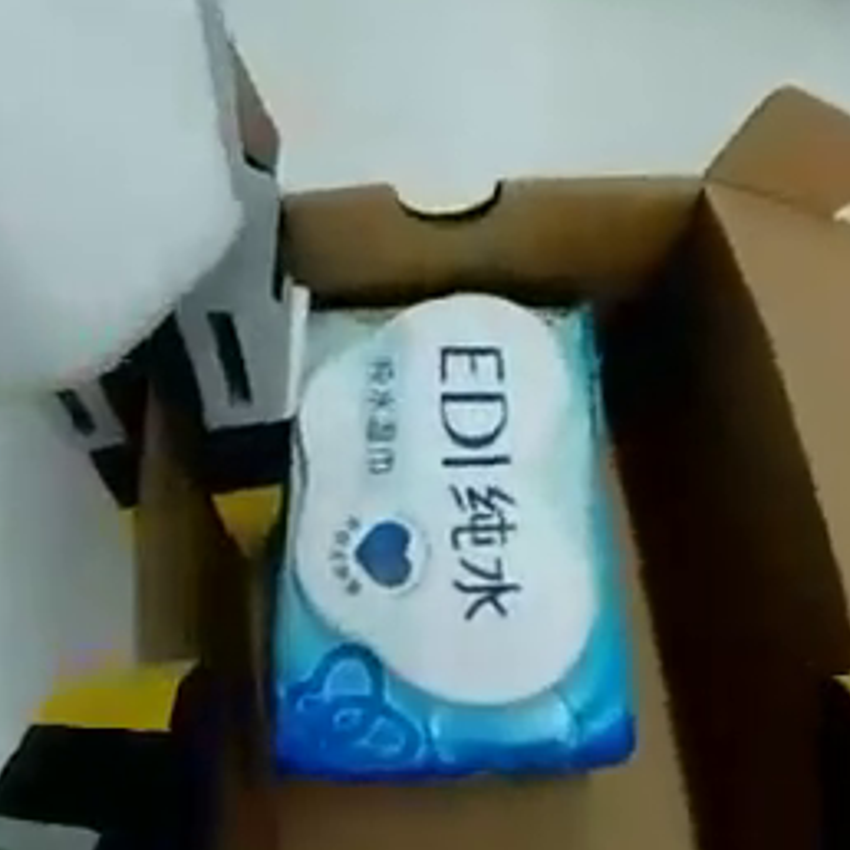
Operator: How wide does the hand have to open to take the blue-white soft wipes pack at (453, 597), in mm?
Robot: About 81 mm.
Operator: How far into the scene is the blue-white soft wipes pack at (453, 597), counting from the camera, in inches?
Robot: Approximately 6.2 in.
